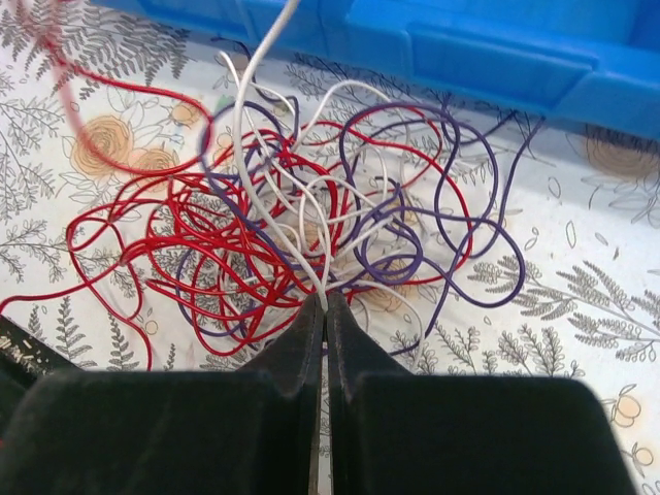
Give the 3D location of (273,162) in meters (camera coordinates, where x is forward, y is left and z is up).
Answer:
(0.203, 0.028, 0.045)

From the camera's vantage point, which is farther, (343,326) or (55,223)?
(55,223)

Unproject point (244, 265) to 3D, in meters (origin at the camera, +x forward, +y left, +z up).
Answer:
(0.212, 0.045, -0.007)

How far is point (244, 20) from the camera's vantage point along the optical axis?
19.6 cm

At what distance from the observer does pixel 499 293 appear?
194 mm

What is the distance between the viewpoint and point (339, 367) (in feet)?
0.267

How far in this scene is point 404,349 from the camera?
0.195 m

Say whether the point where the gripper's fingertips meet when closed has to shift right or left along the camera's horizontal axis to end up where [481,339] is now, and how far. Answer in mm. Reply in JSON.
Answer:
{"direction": "right", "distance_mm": 73}

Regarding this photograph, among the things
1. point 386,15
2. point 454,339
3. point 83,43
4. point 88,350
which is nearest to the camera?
point 386,15

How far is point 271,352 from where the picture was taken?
9.1 centimetres

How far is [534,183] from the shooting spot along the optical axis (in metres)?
0.202

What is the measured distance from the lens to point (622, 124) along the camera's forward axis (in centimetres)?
17.2

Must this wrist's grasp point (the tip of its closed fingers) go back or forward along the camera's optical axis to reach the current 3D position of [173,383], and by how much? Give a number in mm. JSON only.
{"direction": "back", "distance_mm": 116}

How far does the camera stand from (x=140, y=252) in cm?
22.4

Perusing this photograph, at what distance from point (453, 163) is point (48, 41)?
0.897 ft

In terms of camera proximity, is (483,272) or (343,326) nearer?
(343,326)

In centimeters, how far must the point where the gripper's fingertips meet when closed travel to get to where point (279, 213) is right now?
7.6

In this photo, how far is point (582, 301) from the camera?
18.8 cm

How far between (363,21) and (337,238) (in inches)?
3.82

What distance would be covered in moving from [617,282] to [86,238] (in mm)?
280

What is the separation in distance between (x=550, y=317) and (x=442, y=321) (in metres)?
0.049

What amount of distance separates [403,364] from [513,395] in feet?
0.551

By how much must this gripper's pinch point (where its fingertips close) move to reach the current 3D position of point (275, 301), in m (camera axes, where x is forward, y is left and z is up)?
(0.053, 0.026, -0.006)

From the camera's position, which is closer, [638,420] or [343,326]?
[343,326]

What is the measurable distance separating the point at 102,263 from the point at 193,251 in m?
0.055

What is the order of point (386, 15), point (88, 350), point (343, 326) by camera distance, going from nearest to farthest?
1. point (343, 326)
2. point (386, 15)
3. point (88, 350)

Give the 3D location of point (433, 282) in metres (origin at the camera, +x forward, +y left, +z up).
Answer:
(0.200, -0.051, -0.015)
